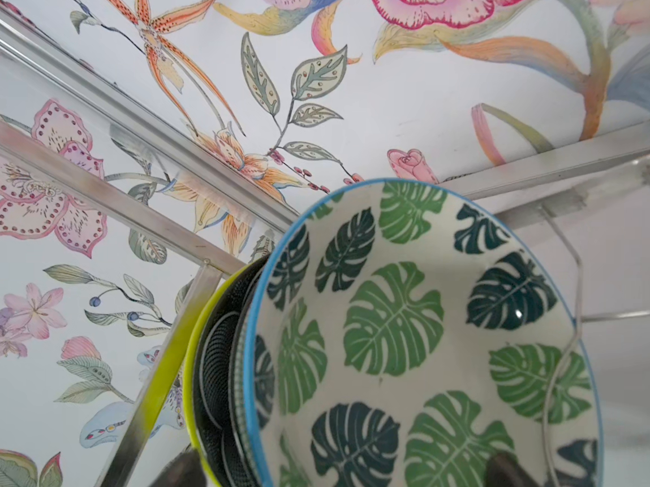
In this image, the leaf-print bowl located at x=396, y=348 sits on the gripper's right.
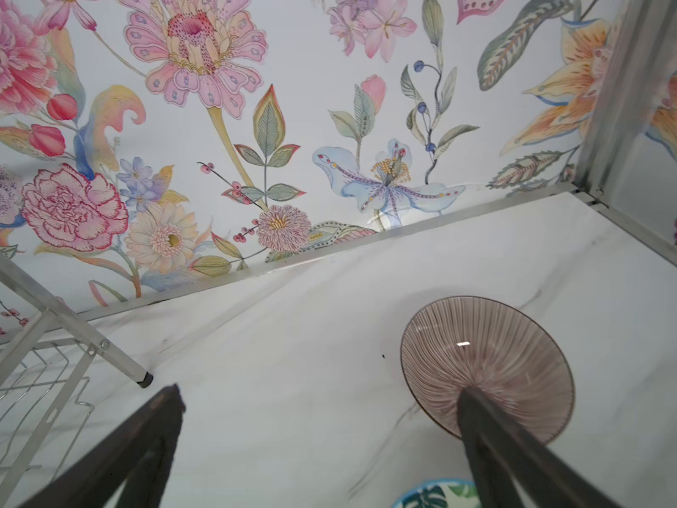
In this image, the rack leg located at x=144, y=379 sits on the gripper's left.
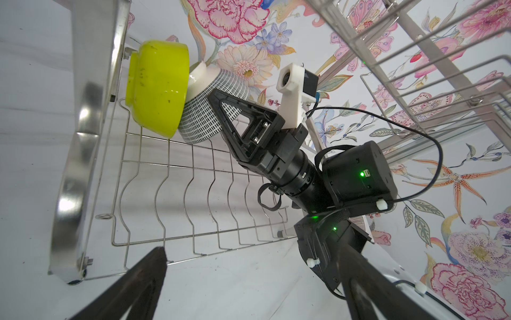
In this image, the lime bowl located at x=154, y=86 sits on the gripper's left.
